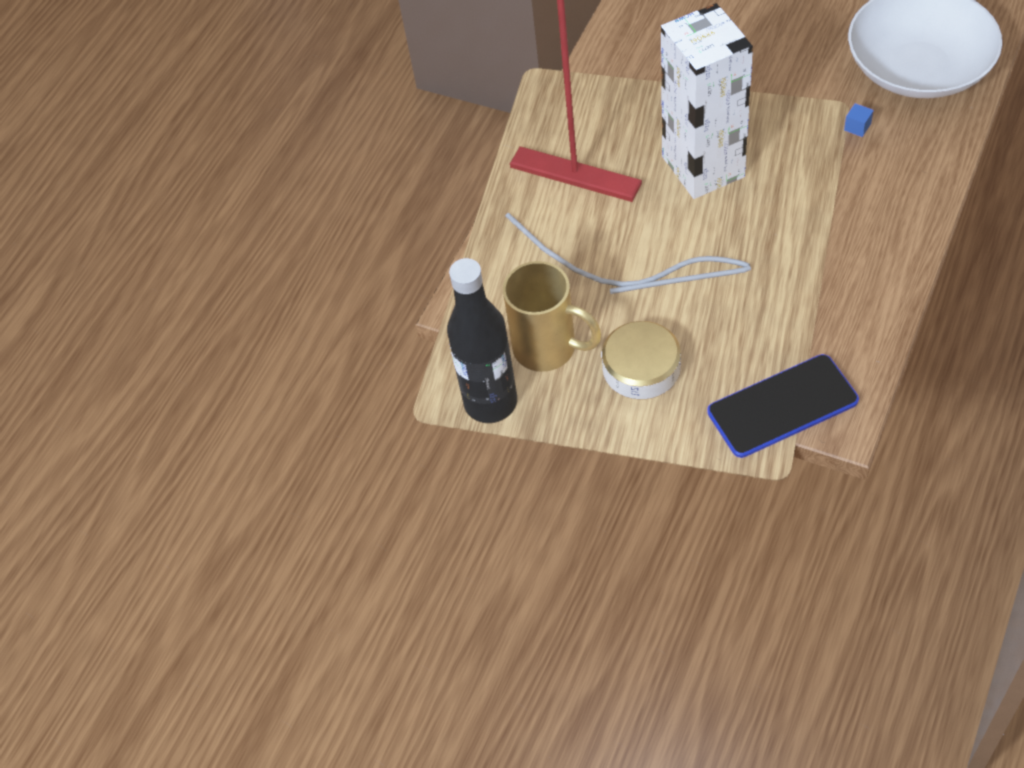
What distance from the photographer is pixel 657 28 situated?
1875 mm

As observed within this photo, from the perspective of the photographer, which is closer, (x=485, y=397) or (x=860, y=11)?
(x=485, y=397)

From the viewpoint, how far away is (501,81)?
2.678 meters

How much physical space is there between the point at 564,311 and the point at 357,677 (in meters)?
0.854

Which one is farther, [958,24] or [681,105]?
[958,24]

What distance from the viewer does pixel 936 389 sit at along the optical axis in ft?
7.634

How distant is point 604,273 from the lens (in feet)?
5.456

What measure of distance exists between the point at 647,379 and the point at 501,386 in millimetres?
156

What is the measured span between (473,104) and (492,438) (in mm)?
749

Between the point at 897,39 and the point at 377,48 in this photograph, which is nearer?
the point at 897,39

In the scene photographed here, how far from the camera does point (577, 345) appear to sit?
1577 millimetres

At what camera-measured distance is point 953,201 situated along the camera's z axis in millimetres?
1676

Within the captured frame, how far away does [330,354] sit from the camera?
247.6 centimetres

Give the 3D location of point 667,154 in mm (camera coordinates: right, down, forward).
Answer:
(186, -274, 1730)

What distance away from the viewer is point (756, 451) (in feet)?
4.965

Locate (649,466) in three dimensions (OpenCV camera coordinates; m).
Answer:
(0.218, 0.131, 2.298)

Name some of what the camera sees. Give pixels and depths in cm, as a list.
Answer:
- bowl [925,45]: 180.9 cm
- box [705,99]: 157.9 cm

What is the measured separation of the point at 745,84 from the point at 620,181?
0.203 m
